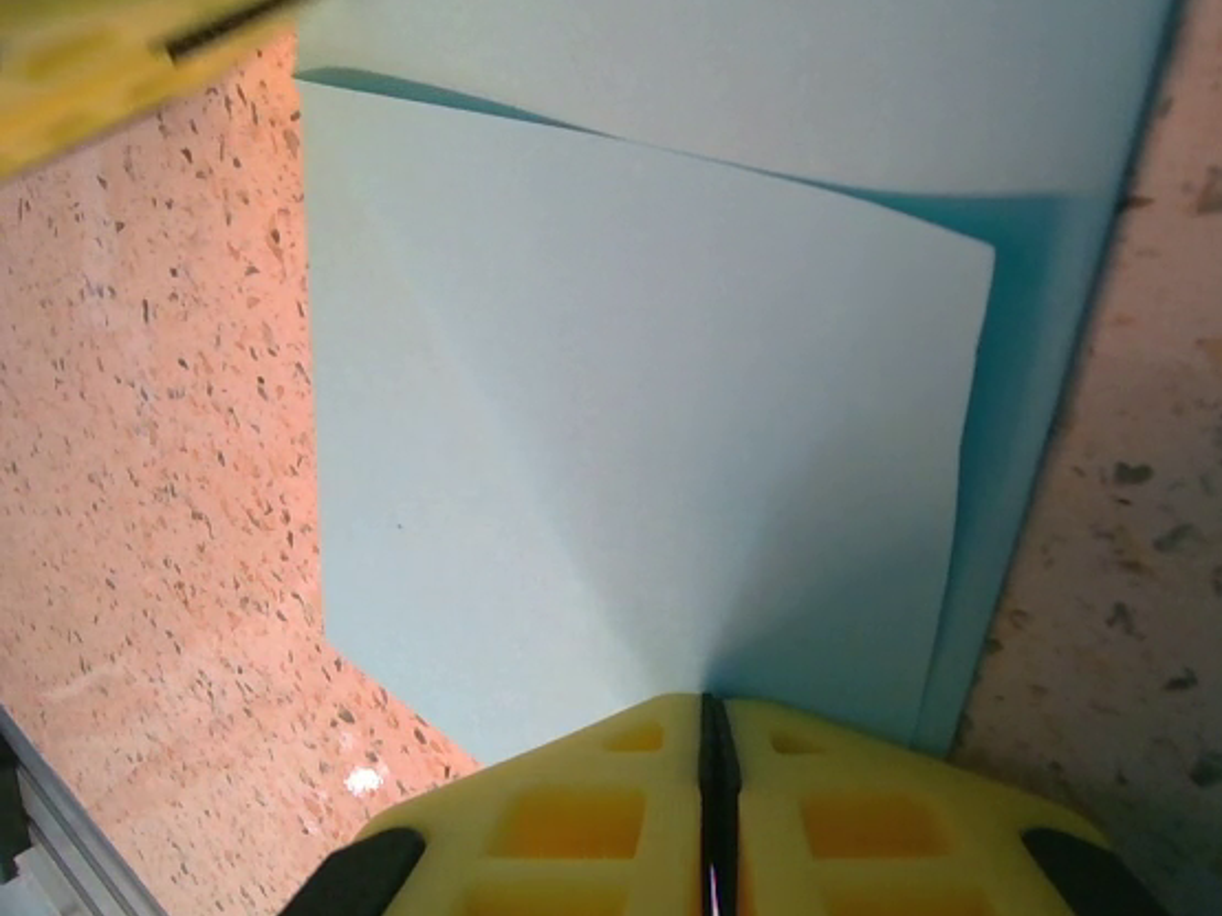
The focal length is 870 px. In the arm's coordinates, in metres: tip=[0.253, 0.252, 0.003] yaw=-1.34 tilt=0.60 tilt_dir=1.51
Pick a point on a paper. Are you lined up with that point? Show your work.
Paper: at (644, 393)
Spot straight below the gripper: (722, 736)
Error right in the picture ≈ -0.010 m
Error up in the picture ≈ 0.038 m
Picture right, in the arm's axes = (cos(yaw), sin(yaw)) = (cos(-1.34), sin(-1.34)) = (0.229, -0.973)
Picture up, in the arm's axes = (-sin(yaw), cos(yaw)) = (0.973, 0.229)
Move = error right · picture right + error up · picture up = -0.010 · (0.229, -0.973) + 0.038 · (0.973, 0.229) = (0.035, 0.018) m
New position = tip + move = (0.253, 0.252) + (0.035, 0.018) = (0.288, 0.270) m
Length of the move = √(0.035² + 0.018²) = 0.039 m
Lined up (within 0.02 m)? 0.039 ≥ 0.02, so no
